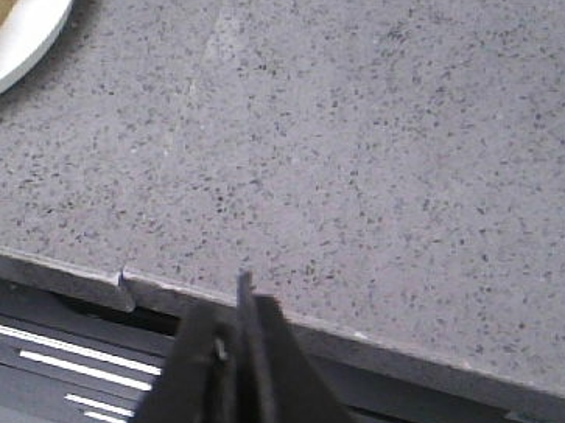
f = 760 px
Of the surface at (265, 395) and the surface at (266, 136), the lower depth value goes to the surface at (265, 395).
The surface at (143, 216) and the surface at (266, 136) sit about 0.064 metres from each other.
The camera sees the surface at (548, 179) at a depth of 0.324 metres.
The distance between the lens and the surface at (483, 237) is 0.313 metres.
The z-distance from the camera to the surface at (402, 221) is 0.315 metres.
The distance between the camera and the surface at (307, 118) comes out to 0.335 metres.
